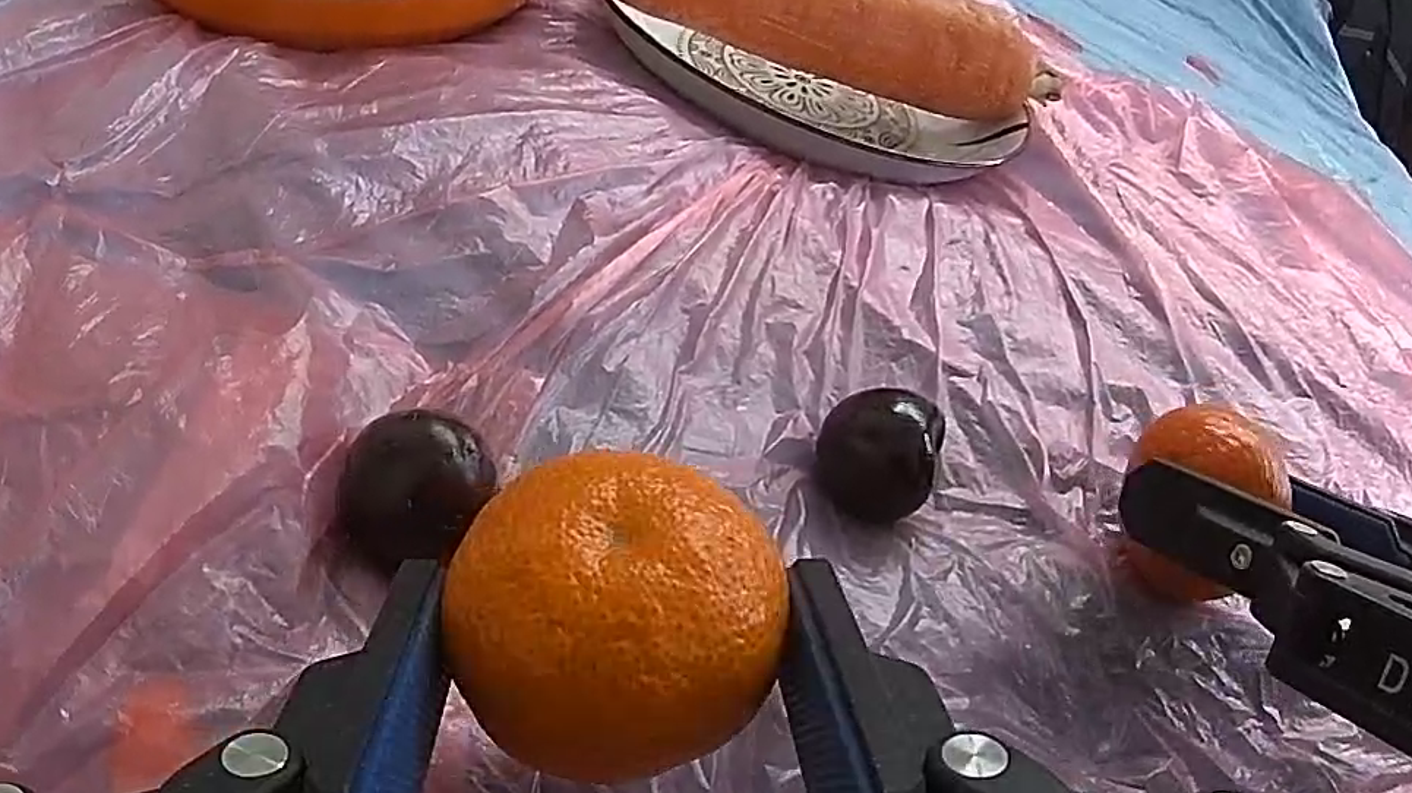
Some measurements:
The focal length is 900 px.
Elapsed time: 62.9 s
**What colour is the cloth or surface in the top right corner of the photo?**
Light blue

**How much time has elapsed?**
The elapsed time is 62.9 s.

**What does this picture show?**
Two robot grippers are at work over a surface covered in crinkled pinkish plastic, each around an orange citrus fruit, with two dark round fruits nearby and a carrot on a patterned plate behind.

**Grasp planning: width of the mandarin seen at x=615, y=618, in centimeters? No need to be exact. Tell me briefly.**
4 cm wide.

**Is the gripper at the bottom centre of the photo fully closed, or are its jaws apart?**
Its jaws are apart, with a fruit between them.

